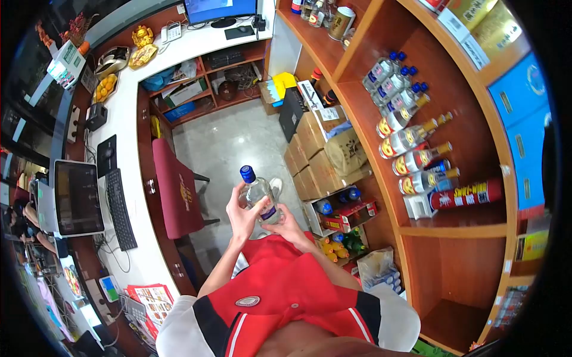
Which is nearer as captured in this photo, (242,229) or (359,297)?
(359,297)

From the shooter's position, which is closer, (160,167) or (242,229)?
(242,229)

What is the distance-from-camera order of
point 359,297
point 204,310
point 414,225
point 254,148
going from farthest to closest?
1. point 254,148
2. point 414,225
3. point 359,297
4. point 204,310

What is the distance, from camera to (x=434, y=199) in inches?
18.33

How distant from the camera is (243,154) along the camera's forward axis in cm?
160.7

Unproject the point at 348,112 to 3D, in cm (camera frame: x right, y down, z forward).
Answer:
(28.1, -21.8, 65.5)

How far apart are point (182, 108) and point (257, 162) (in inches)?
34.18

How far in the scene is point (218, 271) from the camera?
39.9 centimetres

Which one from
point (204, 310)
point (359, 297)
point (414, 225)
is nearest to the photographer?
point (204, 310)

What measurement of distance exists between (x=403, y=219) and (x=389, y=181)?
0.546 feet

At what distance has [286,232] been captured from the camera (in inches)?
19.37

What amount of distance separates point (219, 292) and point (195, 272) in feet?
2.945

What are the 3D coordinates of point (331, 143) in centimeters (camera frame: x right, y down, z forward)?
(27.3, -12.2, 88.7)

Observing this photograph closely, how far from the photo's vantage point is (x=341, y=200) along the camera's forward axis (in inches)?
49.43

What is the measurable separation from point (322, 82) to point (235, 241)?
1.234 m

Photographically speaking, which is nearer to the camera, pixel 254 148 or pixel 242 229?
pixel 242 229

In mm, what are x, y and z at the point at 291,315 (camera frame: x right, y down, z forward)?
(21, 209, 196)

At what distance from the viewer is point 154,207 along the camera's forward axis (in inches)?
30.77

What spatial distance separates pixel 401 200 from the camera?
0.581 meters

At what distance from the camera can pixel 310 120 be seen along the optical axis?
3.153ft

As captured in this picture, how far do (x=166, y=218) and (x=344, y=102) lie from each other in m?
0.831

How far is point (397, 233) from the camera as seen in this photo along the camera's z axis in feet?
1.862

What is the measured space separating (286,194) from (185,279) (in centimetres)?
105.1
